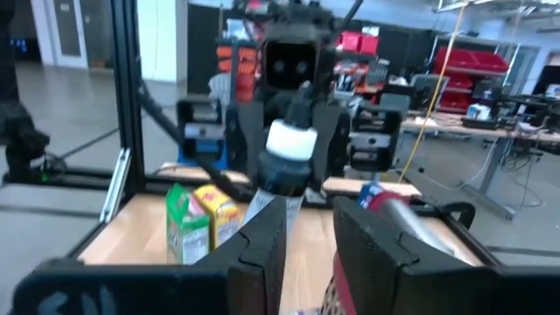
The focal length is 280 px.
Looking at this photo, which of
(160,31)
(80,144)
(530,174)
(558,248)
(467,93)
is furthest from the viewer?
(160,31)

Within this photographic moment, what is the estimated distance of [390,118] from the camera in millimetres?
231

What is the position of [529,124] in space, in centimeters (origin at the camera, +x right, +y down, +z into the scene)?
(224.6, -30.7, 251.7)

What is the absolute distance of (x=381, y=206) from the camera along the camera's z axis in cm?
22.0

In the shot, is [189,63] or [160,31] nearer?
[189,63]

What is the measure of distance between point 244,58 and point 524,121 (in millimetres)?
2686

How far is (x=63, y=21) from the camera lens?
15.432 ft

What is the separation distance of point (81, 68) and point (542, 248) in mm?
6649

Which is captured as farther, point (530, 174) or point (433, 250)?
point (530, 174)

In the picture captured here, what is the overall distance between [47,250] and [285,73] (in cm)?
199.5

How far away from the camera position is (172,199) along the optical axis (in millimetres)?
400

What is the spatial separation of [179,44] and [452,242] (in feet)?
17.173

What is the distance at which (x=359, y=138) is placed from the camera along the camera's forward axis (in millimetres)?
238

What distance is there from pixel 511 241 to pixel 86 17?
6.428 metres

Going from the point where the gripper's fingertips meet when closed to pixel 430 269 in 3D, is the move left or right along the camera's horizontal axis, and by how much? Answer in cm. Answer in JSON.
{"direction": "right", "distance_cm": 1.9}

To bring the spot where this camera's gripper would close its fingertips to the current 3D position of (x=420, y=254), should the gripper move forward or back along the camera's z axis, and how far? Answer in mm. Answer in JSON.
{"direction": "back", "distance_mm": 48}

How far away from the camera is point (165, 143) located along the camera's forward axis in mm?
3154

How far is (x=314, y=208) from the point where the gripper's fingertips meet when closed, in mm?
577

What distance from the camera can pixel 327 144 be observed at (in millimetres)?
205

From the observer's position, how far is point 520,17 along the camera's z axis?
4.485m

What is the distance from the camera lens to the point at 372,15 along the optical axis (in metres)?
4.624

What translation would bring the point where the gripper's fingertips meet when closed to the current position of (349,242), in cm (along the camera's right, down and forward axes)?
(1.0, 0.7, -2.4)

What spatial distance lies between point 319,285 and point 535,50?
6167 mm

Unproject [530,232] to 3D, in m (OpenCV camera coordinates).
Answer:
(2.029, 0.599, 2.267)

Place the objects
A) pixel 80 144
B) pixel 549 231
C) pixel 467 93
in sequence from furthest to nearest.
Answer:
pixel 467 93 > pixel 80 144 > pixel 549 231

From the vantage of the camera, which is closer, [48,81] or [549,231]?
[549,231]

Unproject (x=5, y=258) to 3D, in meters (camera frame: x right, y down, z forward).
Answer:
(-1.485, 0.539, 1.509)
